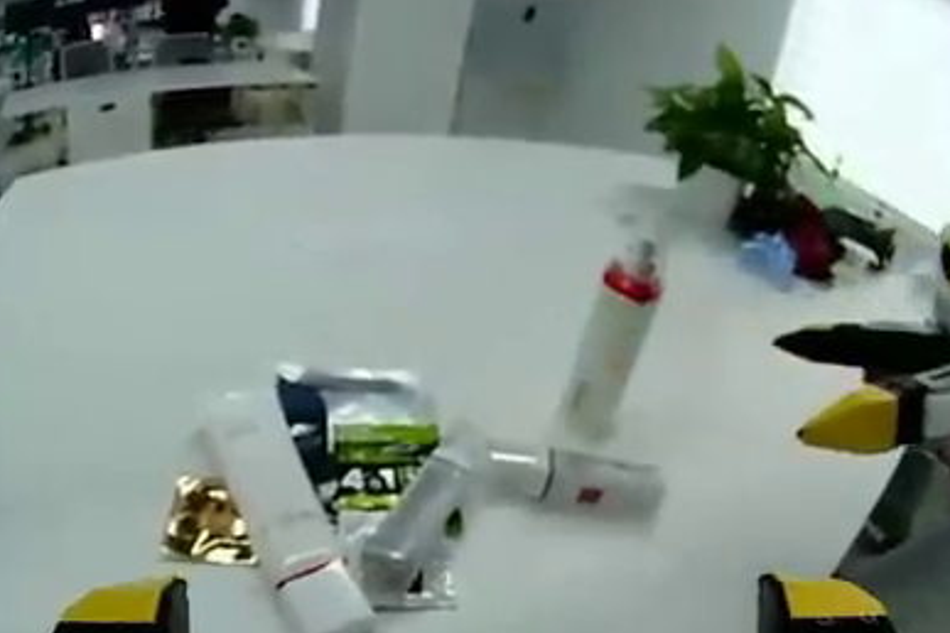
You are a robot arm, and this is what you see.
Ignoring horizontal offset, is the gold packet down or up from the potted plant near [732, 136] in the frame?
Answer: down
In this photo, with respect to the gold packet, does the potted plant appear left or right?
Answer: right
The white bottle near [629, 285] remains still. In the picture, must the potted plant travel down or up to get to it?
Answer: down
